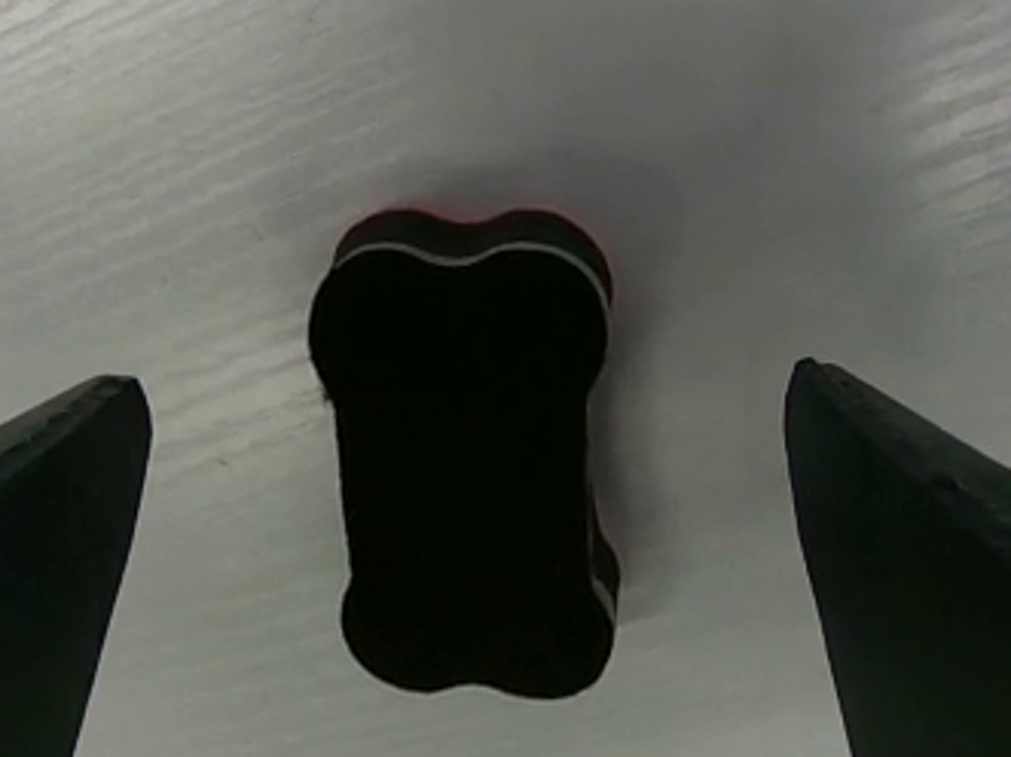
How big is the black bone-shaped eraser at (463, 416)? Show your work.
Real size ≈ 7.0 cm
Edge pixels: (459, 219), (469, 686)
Size in pixels = √((469 − 459)² + (686 − 219)²) = 467 px
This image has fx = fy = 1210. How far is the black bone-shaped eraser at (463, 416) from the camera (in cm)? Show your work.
Depth = focal length × real size ÷ size in pixels = 1210 × 7.0 ÷ 467 = 18.1 cm
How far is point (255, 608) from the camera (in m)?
0.20
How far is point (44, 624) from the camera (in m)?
0.12
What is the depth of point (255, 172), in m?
0.17
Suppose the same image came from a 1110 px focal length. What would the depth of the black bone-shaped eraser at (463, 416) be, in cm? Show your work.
Depth = focal length × real size ÷ size in pixels = 1110 × 7.0 ÷ 467 = 16.6 cm
